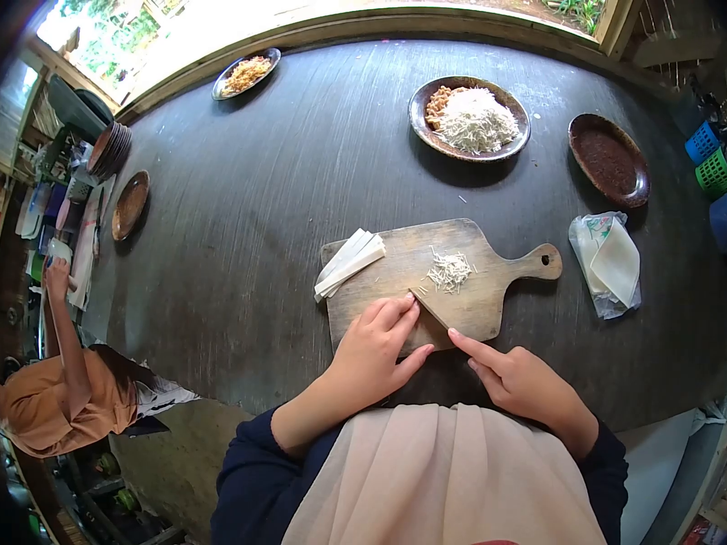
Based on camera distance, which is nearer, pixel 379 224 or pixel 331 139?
pixel 379 224

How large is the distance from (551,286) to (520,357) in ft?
0.45

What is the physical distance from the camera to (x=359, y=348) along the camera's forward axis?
27.3 cm

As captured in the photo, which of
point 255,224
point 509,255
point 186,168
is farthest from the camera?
point 186,168

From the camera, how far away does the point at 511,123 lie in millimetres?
343

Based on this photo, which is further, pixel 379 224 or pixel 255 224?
pixel 255 224

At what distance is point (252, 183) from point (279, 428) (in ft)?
1.25

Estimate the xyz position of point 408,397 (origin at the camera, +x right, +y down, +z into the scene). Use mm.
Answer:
(55, 157, 321)

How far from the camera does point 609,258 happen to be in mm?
283

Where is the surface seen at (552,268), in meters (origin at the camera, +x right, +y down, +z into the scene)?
(0.248, -0.008, 0.306)

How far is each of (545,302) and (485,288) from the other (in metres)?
0.10

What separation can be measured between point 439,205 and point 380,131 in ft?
0.53

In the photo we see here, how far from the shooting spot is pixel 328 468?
203mm

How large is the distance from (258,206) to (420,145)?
10.75 inches

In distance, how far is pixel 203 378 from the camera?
0.39m

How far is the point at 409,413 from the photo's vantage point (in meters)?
0.25

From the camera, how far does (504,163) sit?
1.175 ft

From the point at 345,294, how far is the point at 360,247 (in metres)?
0.06

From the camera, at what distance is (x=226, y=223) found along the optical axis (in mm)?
432

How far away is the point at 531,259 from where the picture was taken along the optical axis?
12.43 inches

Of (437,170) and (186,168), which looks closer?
(437,170)

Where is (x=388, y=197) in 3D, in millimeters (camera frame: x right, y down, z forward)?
(35, -107, 386)

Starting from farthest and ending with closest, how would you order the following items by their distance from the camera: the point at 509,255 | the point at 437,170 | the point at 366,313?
the point at 437,170
the point at 509,255
the point at 366,313
